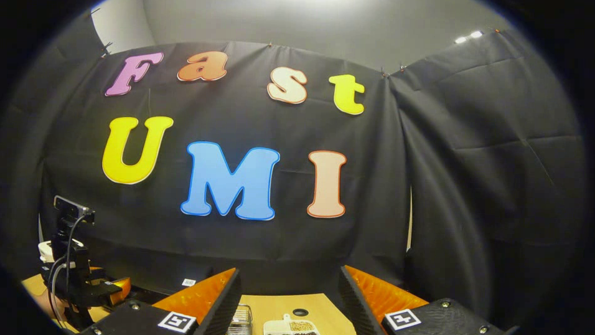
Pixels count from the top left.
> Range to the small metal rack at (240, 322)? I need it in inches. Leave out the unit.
13.6
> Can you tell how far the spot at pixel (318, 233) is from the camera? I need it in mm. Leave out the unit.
724
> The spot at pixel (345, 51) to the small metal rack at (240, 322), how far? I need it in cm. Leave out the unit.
171.4
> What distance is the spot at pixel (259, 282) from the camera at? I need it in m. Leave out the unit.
0.620
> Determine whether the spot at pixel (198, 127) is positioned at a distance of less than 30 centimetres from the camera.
no
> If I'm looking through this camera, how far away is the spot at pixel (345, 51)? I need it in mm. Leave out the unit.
1196
